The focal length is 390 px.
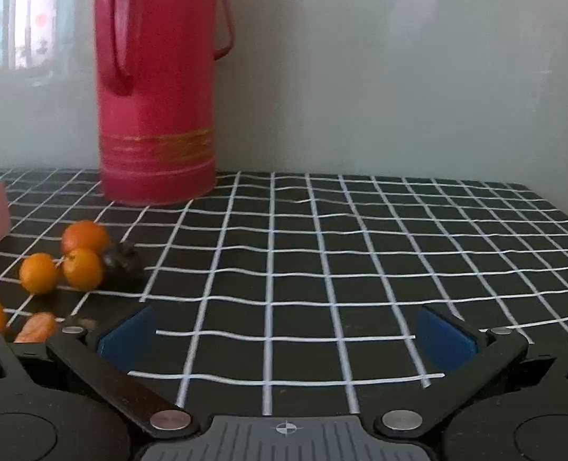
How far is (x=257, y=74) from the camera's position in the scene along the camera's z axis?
515 millimetres

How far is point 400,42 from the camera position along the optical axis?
0.500 meters

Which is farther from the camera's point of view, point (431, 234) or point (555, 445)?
point (431, 234)

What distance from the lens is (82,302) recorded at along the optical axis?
26.4 cm

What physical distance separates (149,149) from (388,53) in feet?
1.153

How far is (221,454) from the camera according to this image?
5.1 centimetres

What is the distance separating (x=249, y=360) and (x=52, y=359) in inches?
6.53

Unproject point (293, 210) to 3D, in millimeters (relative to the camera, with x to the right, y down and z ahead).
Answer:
(10, -22, 438)

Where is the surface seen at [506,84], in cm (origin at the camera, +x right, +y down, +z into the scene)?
(35.6, -22.9, 52.5)

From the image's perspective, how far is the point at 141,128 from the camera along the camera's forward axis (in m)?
0.396

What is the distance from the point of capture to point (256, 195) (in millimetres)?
472

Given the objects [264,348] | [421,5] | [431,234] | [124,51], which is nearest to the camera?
[264,348]

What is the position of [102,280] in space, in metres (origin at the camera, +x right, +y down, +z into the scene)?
(-0.138, 0.039, 0.278)

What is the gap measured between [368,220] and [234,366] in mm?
251

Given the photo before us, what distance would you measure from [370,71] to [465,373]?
52.2 cm

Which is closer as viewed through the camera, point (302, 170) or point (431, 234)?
point (431, 234)

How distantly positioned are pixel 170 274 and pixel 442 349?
244 mm

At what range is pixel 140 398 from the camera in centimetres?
6.4

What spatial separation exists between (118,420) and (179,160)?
15.62 inches

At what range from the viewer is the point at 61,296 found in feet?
0.875

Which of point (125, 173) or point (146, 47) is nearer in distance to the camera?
point (146, 47)

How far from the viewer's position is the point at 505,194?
0.528 m

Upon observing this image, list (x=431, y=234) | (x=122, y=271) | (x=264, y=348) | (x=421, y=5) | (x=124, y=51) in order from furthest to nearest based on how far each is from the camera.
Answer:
(x=421, y=5), (x=431, y=234), (x=124, y=51), (x=122, y=271), (x=264, y=348)
